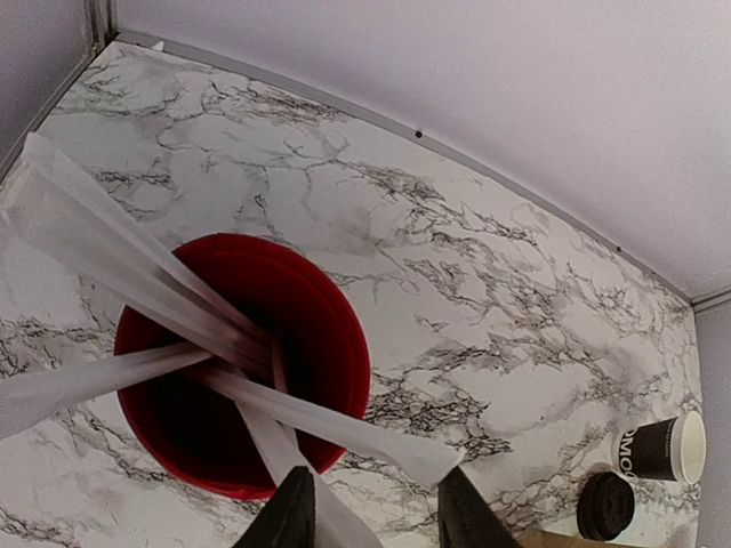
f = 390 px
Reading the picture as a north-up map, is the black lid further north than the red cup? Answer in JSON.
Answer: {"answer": "no"}
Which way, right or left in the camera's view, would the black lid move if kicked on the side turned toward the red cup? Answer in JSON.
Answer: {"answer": "right"}
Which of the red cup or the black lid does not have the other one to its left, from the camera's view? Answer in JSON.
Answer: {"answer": "the red cup"}
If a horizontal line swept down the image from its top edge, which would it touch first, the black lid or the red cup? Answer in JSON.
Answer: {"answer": "the red cup"}
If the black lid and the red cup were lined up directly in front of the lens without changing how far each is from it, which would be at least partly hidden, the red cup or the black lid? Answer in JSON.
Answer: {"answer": "the black lid"}
